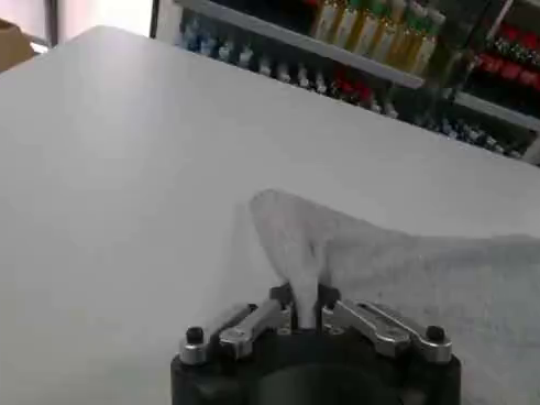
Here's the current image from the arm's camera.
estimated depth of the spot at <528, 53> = 124.6 cm
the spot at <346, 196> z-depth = 35.4 cm
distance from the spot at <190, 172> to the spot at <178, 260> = 10.0 cm
